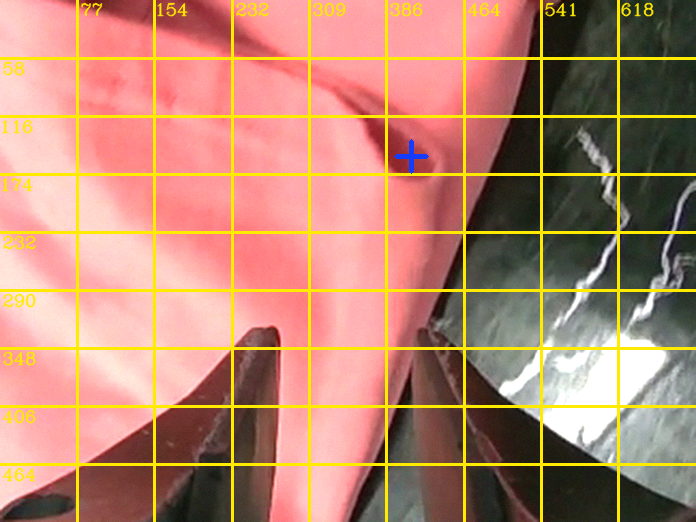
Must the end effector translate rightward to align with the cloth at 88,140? No.
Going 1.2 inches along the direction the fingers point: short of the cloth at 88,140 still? Yes.
